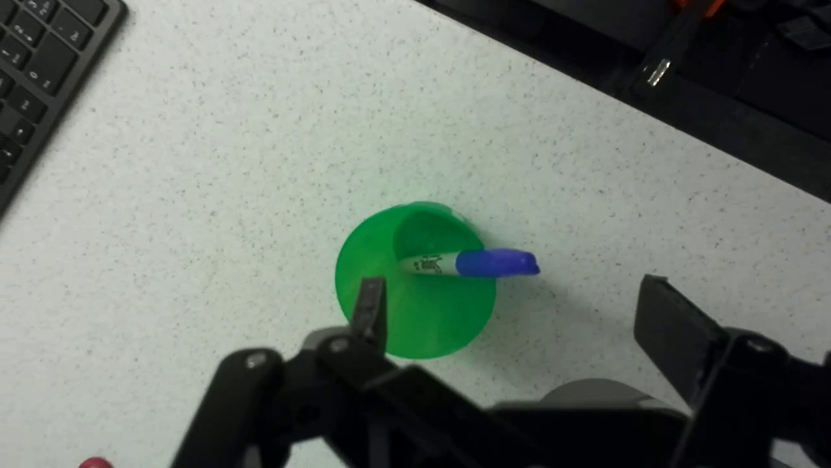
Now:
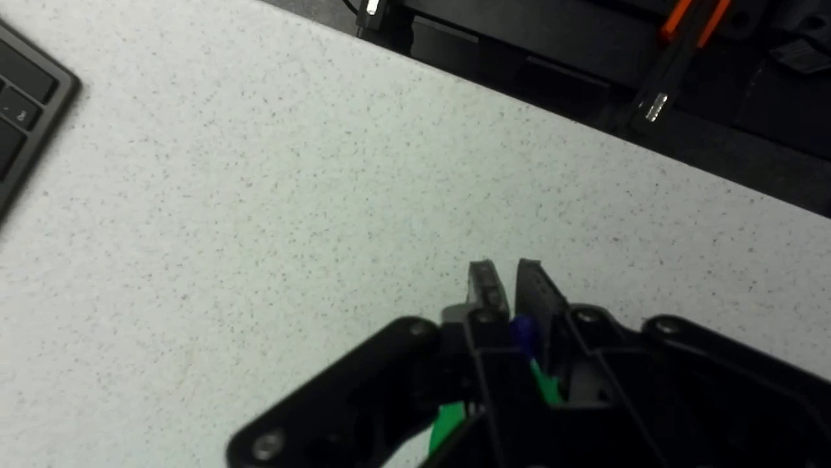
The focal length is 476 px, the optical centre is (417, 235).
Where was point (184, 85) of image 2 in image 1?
[221, 18]
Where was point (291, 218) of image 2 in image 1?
[312, 149]
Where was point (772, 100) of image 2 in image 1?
[774, 74]
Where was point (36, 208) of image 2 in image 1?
[84, 122]
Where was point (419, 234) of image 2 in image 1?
[425, 173]
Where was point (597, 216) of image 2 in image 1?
[586, 169]
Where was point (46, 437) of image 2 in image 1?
[88, 326]
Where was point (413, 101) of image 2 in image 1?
[430, 49]
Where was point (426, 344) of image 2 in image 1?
on the gripper
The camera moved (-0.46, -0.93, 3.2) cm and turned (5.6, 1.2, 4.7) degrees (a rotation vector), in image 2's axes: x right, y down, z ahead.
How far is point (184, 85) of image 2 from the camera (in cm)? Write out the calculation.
Same point in image 1: (221, 18)
Lens distortion: small
Without the rotation = (221, 18) rotated by (-5.6, -1.2, -4.7) degrees = (202, 87)
Parallax in x = 202 − 184 = 18 px
Pixels from centre = 202 − 417 = -215 px
Depth = (focal length × move right − pixels from centre × move ahead) / parallax = (476 × (-0.46) − (-215) × 3.2) / 18 = (-218.96 − (-688)) / 18 = 469.04 / 18 = 26.1 cm
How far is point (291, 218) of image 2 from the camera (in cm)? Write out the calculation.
Same point in image 1: (312, 149)
Lens distortion: small
Without the rotation = (312, 149) rotated by (-5.6, -1.2, -4.7) degrees = (298, 205)
Parallax in y = 205 − 218 = -13 px
Pixels from centre = 205 − 235 = -30 px
Depth = (focal length × move down − pixels from centre × move ahead) / parallax = (476 × (-0.93) − (-30) × 3.2) / (-13) = (-442.68 − (-96)) / (-13) = -346.68 / (-13) = 26.7 cm
